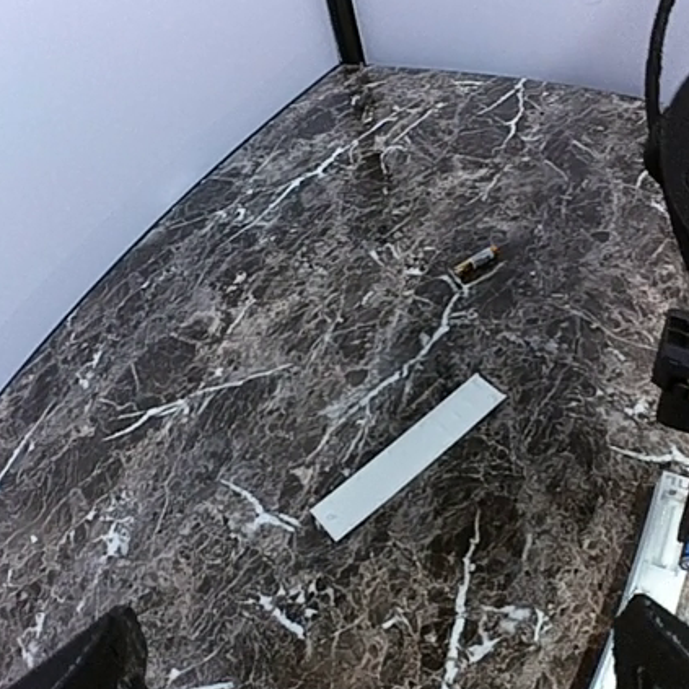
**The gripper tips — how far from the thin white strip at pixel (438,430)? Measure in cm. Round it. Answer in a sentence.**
The thin white strip at pixel (438,430) is located 28 cm from the end effector's fingertips.

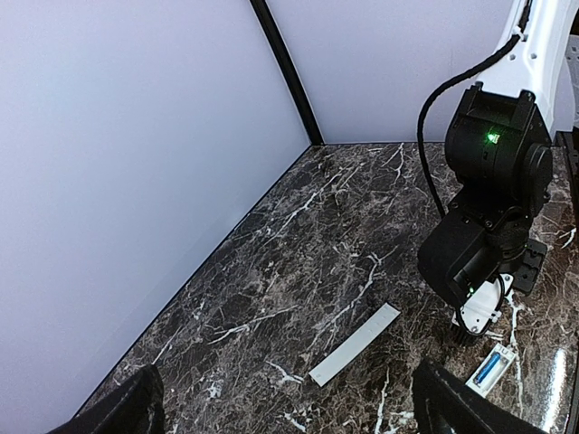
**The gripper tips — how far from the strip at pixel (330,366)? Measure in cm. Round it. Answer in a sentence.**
The strip at pixel (330,366) is located 33 cm from the end effector's fingertips.

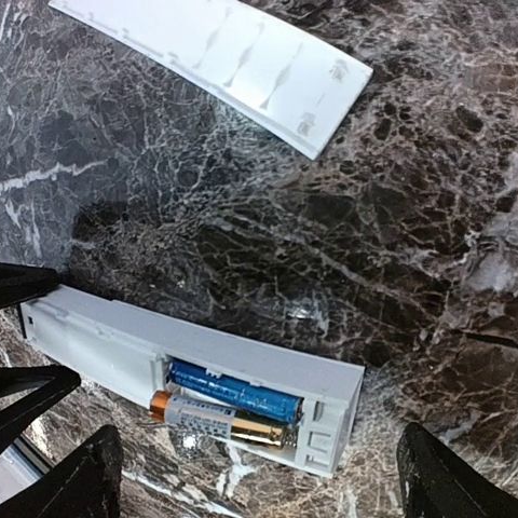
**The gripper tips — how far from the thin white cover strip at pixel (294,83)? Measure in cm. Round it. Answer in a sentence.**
The thin white cover strip at pixel (294,83) is located 10 cm from the end effector's fingertips.

